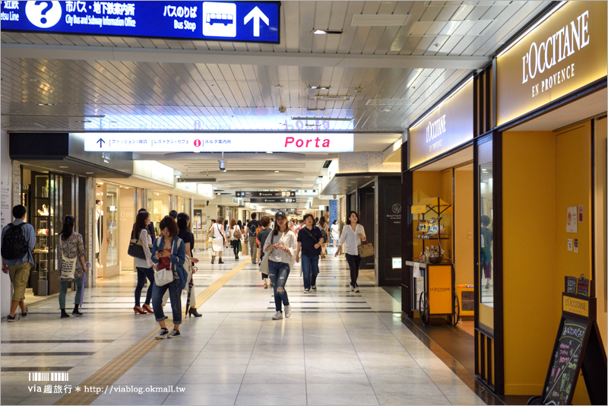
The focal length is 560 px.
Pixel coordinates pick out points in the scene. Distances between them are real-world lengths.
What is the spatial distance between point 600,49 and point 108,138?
714 centimetres

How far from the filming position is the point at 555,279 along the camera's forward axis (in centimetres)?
467

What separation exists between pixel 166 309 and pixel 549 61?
23.0 feet

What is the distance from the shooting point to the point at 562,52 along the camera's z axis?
3.62 metres

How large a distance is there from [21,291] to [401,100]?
5.79 m

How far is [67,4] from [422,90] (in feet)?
12.6

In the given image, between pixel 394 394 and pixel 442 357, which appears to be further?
pixel 442 357

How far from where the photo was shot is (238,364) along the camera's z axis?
5520mm

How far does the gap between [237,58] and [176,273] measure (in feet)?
9.75

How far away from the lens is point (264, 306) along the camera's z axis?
30.6 feet

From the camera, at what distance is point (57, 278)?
1118 centimetres

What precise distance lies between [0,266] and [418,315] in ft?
20.6

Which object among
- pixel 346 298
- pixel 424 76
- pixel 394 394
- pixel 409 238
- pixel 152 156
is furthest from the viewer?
pixel 152 156

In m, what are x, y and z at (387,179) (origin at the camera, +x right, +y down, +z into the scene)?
(1.87, -0.53, 12.58)

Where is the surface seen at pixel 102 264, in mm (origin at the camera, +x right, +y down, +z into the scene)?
(-5104, 1553, 14344)

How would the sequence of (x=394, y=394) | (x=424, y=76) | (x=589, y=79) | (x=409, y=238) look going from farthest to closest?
(x=409, y=238) > (x=424, y=76) > (x=394, y=394) > (x=589, y=79)

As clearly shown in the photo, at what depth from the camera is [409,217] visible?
8484 mm

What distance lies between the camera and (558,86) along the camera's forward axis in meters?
3.67

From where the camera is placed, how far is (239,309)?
8992 millimetres

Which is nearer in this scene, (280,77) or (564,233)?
(564,233)

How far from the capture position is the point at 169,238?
22.6ft

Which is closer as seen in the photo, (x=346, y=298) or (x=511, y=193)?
(x=511, y=193)

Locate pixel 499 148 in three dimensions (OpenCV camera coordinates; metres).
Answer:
(1.64, -0.46, 4.75)
